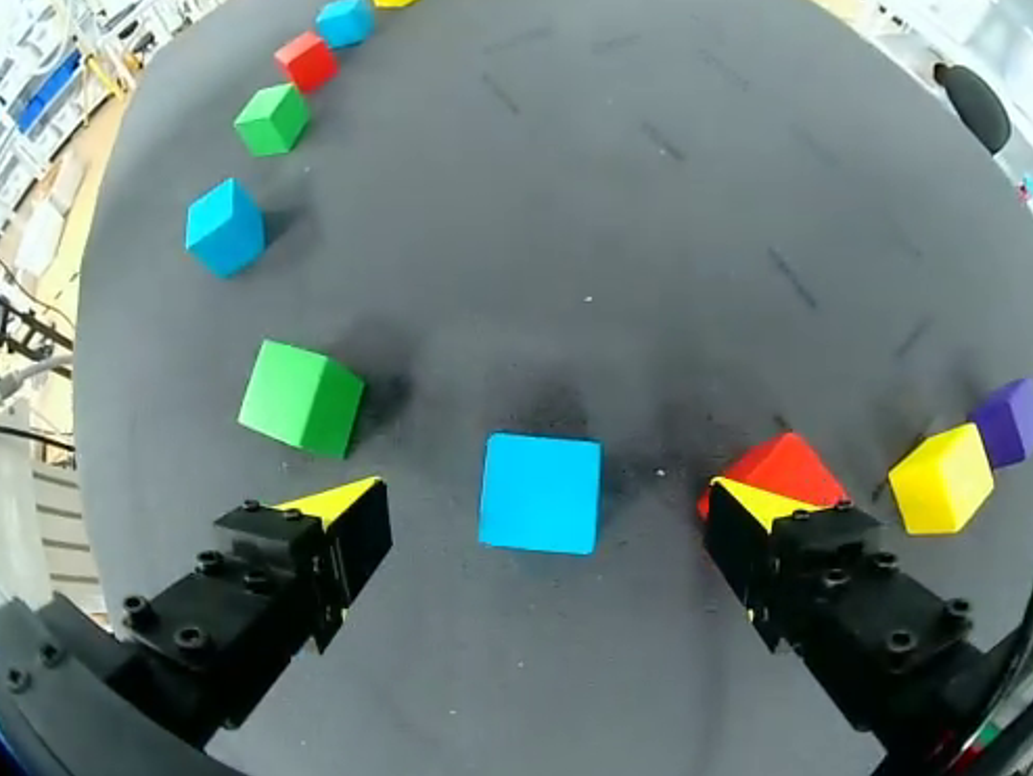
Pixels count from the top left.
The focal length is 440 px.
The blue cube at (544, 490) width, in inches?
1.2 in
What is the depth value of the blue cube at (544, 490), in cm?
10.5 cm
